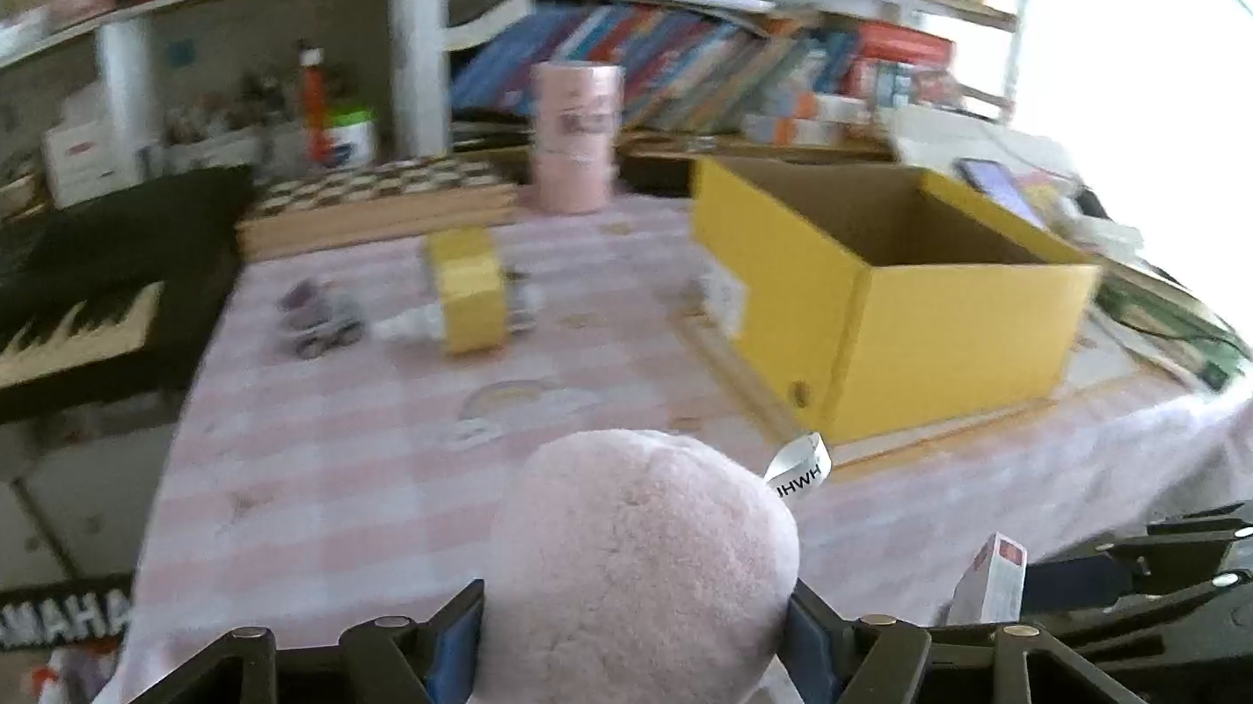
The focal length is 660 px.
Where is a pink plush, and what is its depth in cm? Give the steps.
Location: (644, 561)
Endpoints: (486, 589), (776, 644)
Span in pixels = sqrt((776 - 486)^2 + (644 - 589)^2) = 295 px
Actual span: about 5.8 cm
Depth = focal length * actual span / span in pixels = 660 * 5.8 / 295 = 13.0 cm
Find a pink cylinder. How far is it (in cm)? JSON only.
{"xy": [575, 97], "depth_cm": 60.2}
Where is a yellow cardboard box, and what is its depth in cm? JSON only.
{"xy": [888, 299], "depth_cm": 32.8}
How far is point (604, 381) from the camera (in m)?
0.427
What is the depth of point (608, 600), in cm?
11.5
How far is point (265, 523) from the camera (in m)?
0.306
